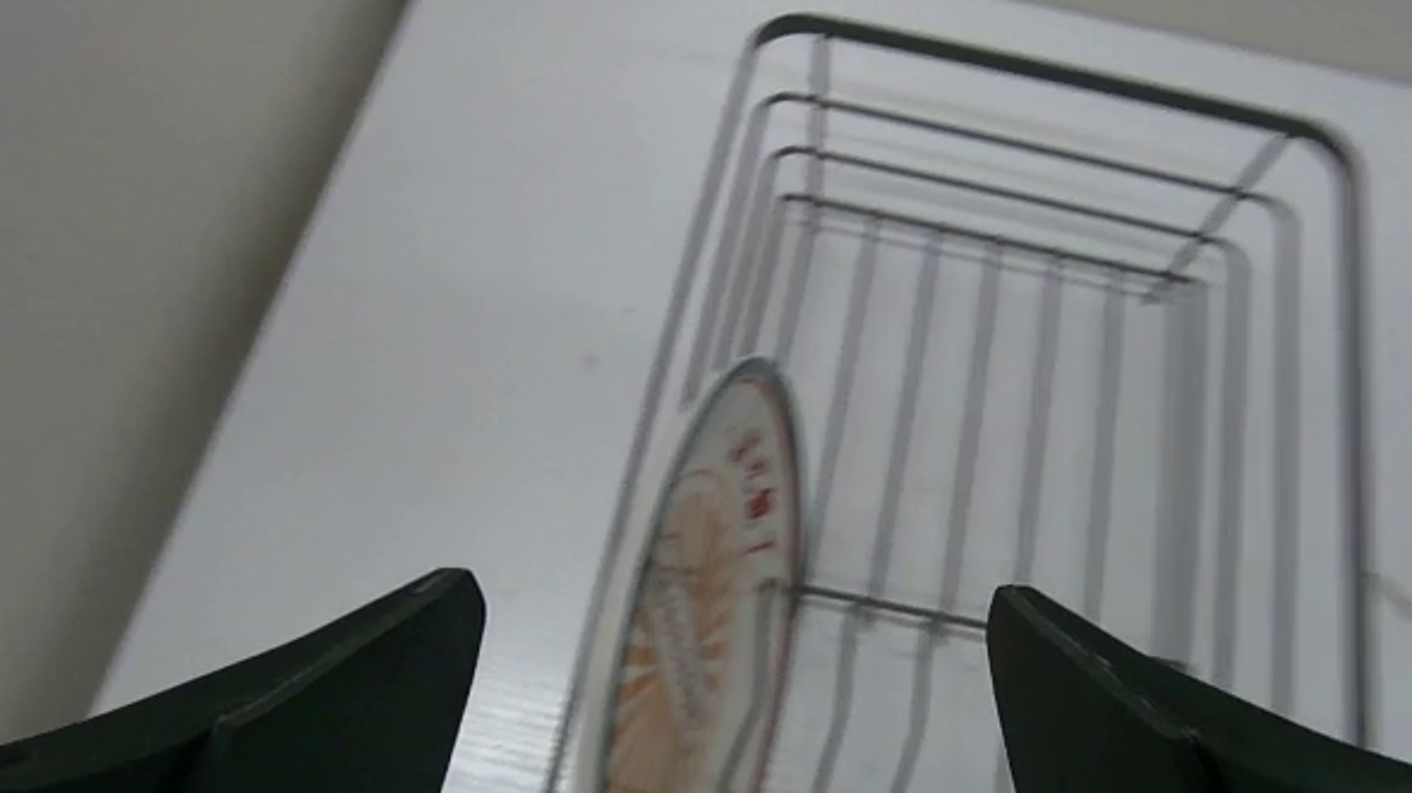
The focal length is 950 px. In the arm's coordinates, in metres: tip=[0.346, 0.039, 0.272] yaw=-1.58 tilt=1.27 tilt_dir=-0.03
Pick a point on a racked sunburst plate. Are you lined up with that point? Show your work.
Racked sunburst plate: pixel (689, 657)
Where the gripper would land, going straight down: (700, 766)
Gap right in the picture ~ -0.006 m
Gap up in the picture ~ 0.026 m
Picture right, in the arm's axes = (cos(yaw), sin(yaw)) = (cos(-1.58), sin(-1.58)) = (-0.009, -1.000)
Picture up, in the arm's axes = (-sin(yaw), cos(yaw)) = (1.000, -0.009)
Move = gap right * picture right + gap up * picture up = -0.006 * (-0.009, -1.000) + 0.026 * (1.000, -0.009) = (0.026, 0.006) m
Goal = tip + move = (0.346, 0.039) + (0.026, 0.006) = (0.372, 0.045) m
Length of the move = sqrt(0.026**2 + 0.006**2) = 0.027 m
Lined up (within 0.02 m)? 0.027 >= 0.02, so no
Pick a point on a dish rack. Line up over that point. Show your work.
Dish rack: pixel (1051, 298)
Where the gripper would land, going straight down: (700, 766)
Gap right in the picture ~ 0.168 m
Gap up in the picture ~ 0.230 m
Picture right, in the arm's axes = (cos(yaw), sin(yaw)) = (cos(-1.58), sin(-1.58)) = (-0.009, -1.000)
Picture up, in the arm's axes = (-sin(yaw), cos(yaw)) = (1.000, -0.009)
Move = gap right * picture right + gap up * picture up = 0.168 * (-0.009, -1.000) + 0.230 * (1.000, -0.009) = (0.228, -0.170) m
Goal = tip + move = (0.346, 0.039) + (0.228, -0.170) = (0.574, -0.131) m
Length of the move = sqrt(0.228**2 + (-0.170)**2) = 0.284 m
Lined up already (within 0.02 m)? 0.284 >= 0.02, so no
